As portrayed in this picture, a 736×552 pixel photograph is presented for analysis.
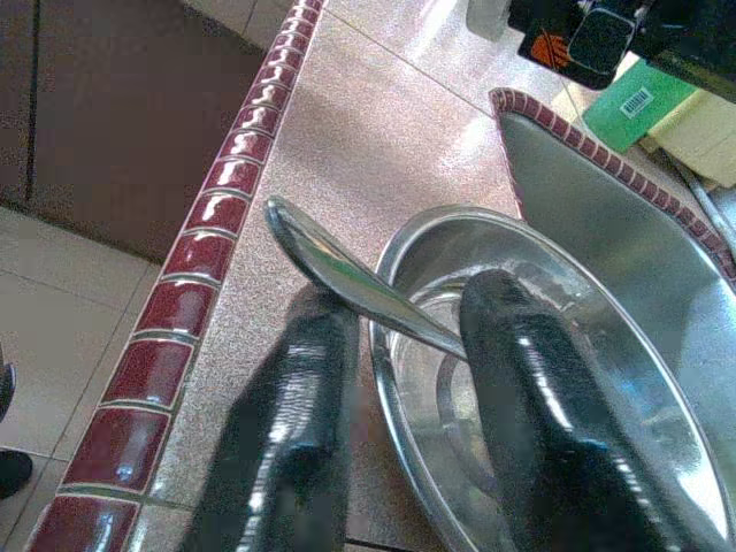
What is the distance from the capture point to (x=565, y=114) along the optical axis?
1.451 ft

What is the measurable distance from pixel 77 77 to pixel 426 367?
27.74 inches

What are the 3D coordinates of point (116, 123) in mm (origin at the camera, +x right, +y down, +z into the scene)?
(-376, -219, 699)

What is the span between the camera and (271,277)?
0.482ft

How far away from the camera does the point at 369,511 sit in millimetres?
115

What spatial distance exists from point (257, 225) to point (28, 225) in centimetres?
96.4

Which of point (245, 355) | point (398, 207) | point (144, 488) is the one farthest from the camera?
point (398, 207)

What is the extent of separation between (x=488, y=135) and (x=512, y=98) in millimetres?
91

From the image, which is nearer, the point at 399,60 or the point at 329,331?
the point at 329,331

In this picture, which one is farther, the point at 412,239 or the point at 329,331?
the point at 412,239

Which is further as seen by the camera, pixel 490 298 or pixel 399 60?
pixel 399 60

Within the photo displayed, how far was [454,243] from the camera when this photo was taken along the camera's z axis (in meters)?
0.171

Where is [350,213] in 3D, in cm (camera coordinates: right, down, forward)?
(-0.6, -2.2, 18.6)

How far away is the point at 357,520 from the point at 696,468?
133mm

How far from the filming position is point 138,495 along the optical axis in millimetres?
97

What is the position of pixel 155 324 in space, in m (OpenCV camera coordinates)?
(-0.055, 0.015, 0.122)

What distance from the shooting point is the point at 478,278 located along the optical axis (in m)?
0.100

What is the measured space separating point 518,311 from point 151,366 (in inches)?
3.47

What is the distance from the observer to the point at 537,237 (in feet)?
0.603

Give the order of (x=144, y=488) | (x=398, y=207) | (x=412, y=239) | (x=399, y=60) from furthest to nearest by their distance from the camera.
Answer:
(x=399, y=60) → (x=398, y=207) → (x=412, y=239) → (x=144, y=488)

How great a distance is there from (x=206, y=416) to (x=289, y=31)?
230 millimetres

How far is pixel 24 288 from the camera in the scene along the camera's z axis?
2.720 feet

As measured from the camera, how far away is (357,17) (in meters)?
0.317
